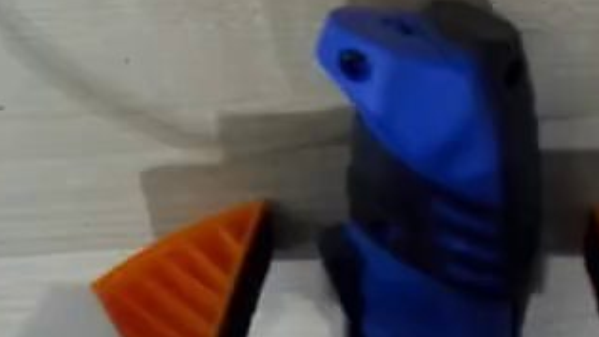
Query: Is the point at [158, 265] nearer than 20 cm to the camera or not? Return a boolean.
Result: True
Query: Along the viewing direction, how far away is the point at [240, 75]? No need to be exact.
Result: It's 18 cm away.
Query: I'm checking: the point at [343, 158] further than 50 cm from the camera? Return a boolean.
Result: False
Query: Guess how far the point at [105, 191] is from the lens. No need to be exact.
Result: Approximately 21 cm.
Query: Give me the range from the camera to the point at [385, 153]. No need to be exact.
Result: The point at [385, 153] sits about 15 cm away.
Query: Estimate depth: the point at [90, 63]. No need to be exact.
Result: It's about 19 cm away.
